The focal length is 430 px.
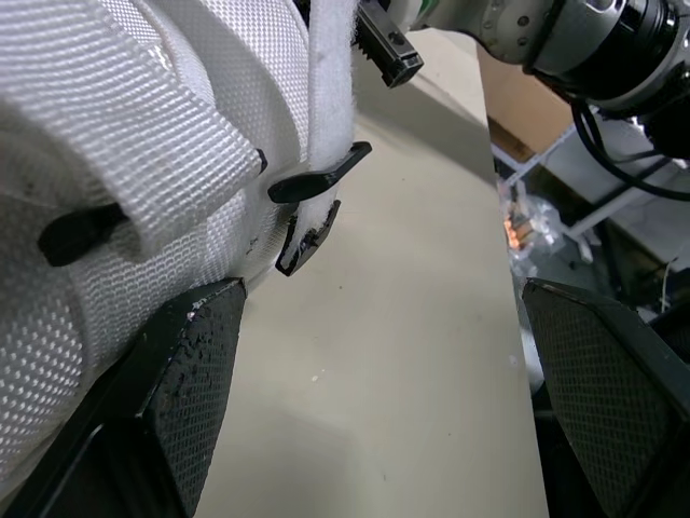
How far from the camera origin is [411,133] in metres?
0.249

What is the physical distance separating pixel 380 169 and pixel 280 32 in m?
0.123

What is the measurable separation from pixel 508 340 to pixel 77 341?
0.585 feet

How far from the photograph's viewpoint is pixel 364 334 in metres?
0.152

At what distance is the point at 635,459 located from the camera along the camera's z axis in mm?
63

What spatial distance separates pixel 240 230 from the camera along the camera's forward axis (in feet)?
0.312

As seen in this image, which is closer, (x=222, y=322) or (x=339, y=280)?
(x=222, y=322)

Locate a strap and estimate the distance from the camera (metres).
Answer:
(329, 86), 0.094 metres

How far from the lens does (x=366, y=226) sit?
0.183 meters

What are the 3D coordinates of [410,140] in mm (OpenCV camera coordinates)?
(36, -69, 243)

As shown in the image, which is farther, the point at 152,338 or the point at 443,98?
the point at 443,98

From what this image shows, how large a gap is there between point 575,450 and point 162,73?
95 millimetres

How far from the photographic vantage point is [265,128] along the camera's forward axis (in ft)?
0.302

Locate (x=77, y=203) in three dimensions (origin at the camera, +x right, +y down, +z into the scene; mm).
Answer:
(-36, -8, 55)

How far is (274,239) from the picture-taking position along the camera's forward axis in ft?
0.371

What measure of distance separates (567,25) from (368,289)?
16.8cm

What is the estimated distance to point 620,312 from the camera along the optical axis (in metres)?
0.074

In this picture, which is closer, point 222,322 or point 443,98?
point 222,322
